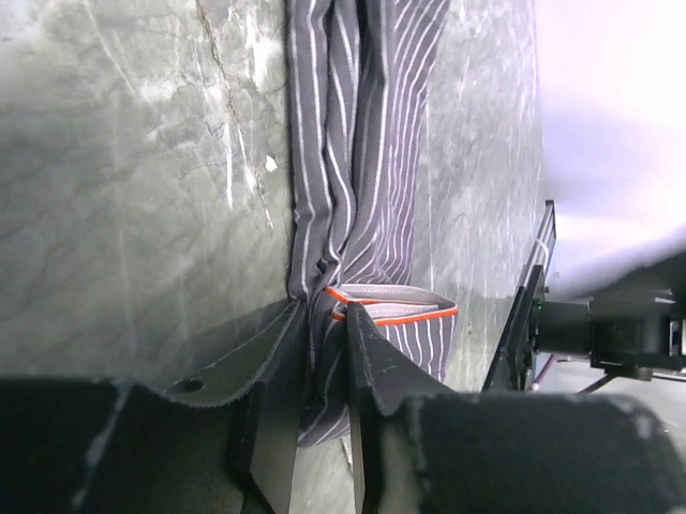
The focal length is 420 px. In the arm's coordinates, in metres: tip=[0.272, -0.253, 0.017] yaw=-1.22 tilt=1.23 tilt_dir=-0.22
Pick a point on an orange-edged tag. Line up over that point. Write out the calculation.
Orange-edged tag: pixel (391, 308)
Where the gripper would land: (324, 309)
Error right in the image ≈ 0.028 m
Error up in the image ≈ -0.001 m
Image right, in the arm's axes = (cos(yaw), sin(yaw)) = (cos(-1.22), sin(-1.22)) = (0.344, -0.939)
Image up, in the arm's axes = (-sin(yaw), cos(yaw)) = (0.939, 0.344)
Move = error right * image right + error up * image up = 0.028 * (0.344, -0.939) + (-0.001) * (0.939, 0.344) = (0.009, -0.027) m
New position = tip + move = (0.272, -0.253) + (0.009, -0.027) = (0.281, -0.280) m
Distance to move = sqrt(0.009^2 + (-0.027)^2) = 0.028 m
Already lined up (within 0.02 m)? 0.028 >= 0.02, so no
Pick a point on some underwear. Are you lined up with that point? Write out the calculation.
Underwear: pixel (370, 161)
Where the gripper would land: (324, 309)
Error right in the image ≈ 0.016 m
Error up in the image ≈ 0.056 m
Image right, in the arm's axes = (cos(yaw), sin(yaw)) = (cos(-1.22), sin(-1.22)) = (0.344, -0.939)
Image up, in the arm's axes = (-sin(yaw), cos(yaw)) = (0.939, 0.344)
Move = error right * image right + error up * image up = 0.016 * (0.344, -0.939) + 0.056 * (0.939, 0.344) = (0.058, 0.004) m
New position = tip + move = (0.272, -0.253) + (0.058, 0.004) = (0.330, -0.249) m
Distance to move = sqrt(0.058^2 + 0.004^2) = 0.058 m
Lined up (within 0.02 m)? 0.058 >= 0.02, so no
